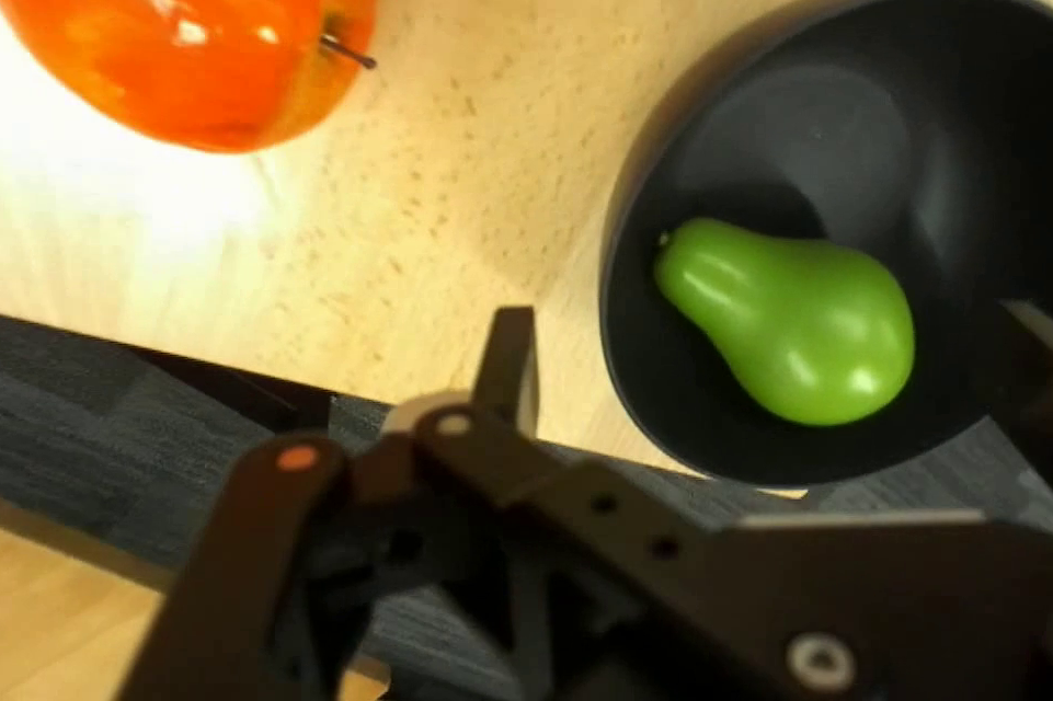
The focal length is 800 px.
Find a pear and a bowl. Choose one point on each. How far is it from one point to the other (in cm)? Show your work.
Pear: pixel (802, 334), depth ≈ 26.1 cm
Bowl: pixel (983, 99), depth ≈ 26.8 cm
Difference across the image ≈ 10.0 cm
Depth difference = 26.8 - 26.1 = 0.7 cm
Total distance = √(difference across the image² + depth difference²) = √(10.0² + 0.7²) = 10.0 cm
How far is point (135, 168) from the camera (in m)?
0.237
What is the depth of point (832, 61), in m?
0.266
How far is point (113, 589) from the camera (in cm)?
51.5
